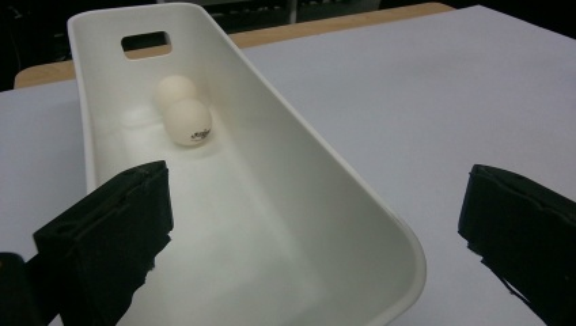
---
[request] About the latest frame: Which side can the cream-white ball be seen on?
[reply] Left.
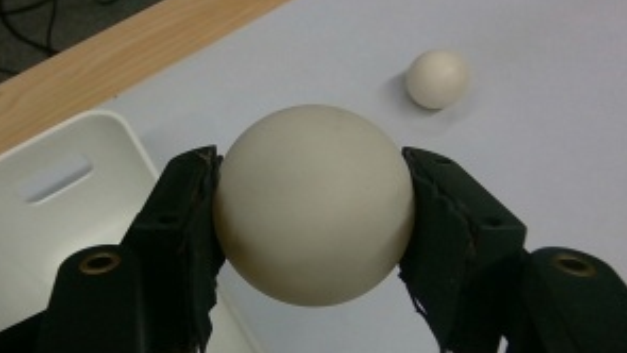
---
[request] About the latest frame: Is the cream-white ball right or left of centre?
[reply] Right.
